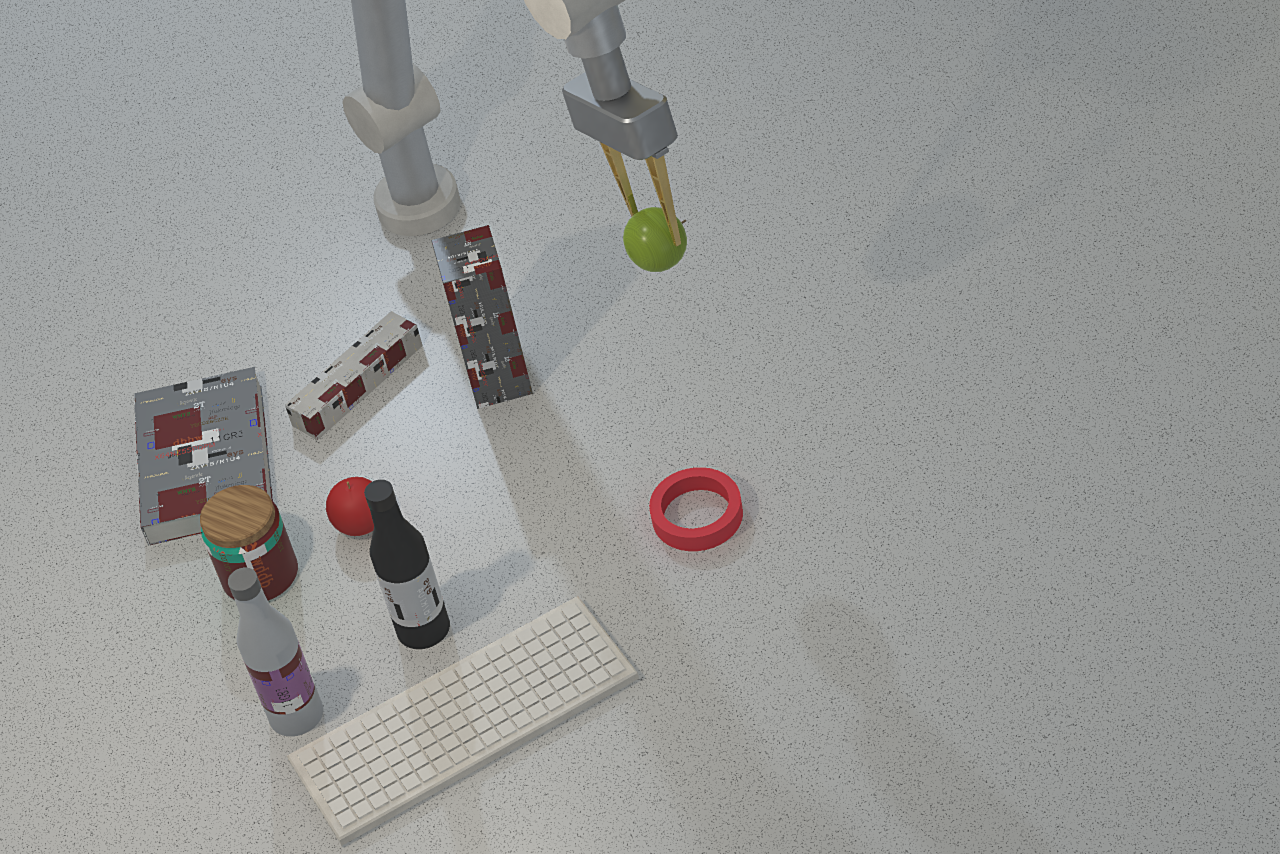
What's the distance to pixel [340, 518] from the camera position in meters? It's 2.9 m away.
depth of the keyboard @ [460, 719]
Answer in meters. Approximately 2.8 m.
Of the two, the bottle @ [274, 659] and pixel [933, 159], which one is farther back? I'd go with pixel [933, 159].
